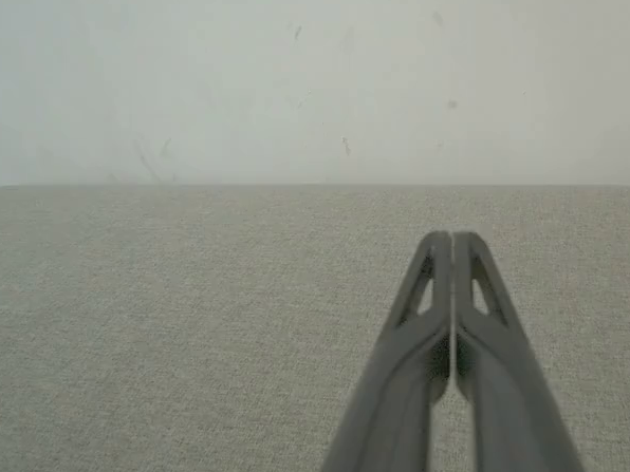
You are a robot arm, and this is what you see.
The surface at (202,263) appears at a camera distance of 38.0 cm.
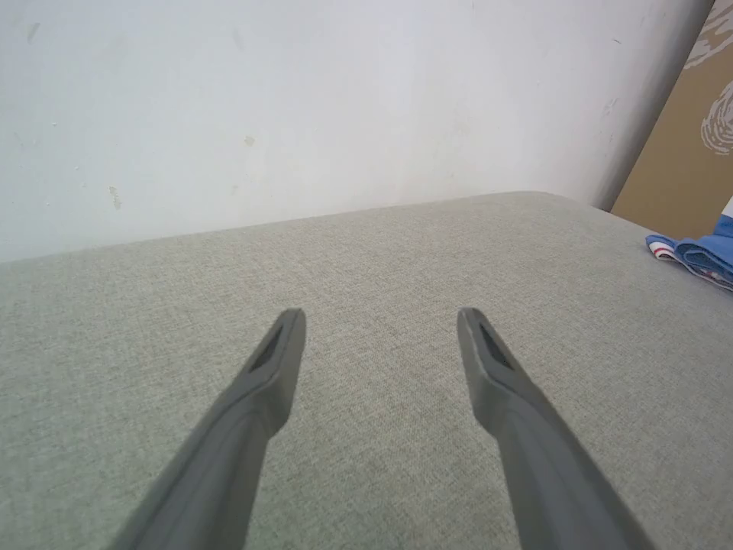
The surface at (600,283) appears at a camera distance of 28.4 cm.
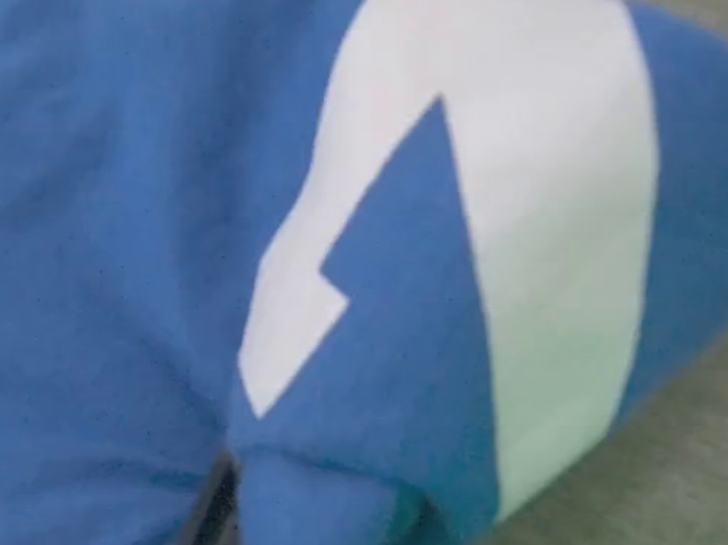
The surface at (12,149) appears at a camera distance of 10.9 cm.
